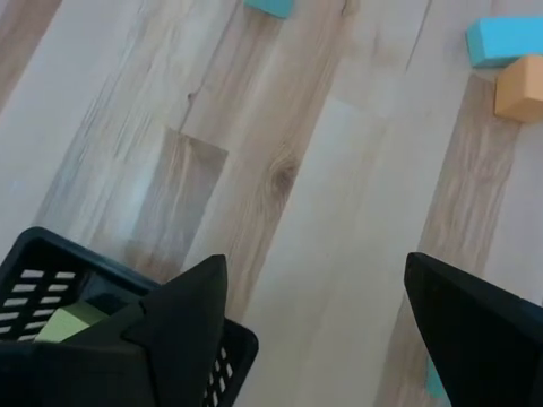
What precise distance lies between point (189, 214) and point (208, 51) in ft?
0.344

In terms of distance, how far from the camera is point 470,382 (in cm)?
7.5

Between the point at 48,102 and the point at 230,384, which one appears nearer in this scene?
the point at 230,384

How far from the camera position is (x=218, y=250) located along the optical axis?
0.217 meters

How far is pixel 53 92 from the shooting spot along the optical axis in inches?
8.76

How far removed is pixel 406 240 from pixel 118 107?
0.195 meters

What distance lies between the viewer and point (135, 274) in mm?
160

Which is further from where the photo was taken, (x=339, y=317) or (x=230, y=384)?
(x=339, y=317)

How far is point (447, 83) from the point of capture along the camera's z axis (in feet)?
0.808

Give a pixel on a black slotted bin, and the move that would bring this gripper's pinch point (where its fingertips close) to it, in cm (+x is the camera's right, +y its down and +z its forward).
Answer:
(42, 282), offset (-12.3, 1.7, 6.7)

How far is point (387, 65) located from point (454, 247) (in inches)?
5.04

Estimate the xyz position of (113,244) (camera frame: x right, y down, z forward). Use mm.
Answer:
(-90, 24, 212)

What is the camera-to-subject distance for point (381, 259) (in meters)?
0.224

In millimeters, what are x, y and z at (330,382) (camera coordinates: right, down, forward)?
(35, 105, 211)

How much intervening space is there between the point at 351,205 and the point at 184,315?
169 mm

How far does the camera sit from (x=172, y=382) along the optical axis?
0.069 metres

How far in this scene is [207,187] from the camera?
0.222 metres

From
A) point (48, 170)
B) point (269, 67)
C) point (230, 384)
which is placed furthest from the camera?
point (269, 67)
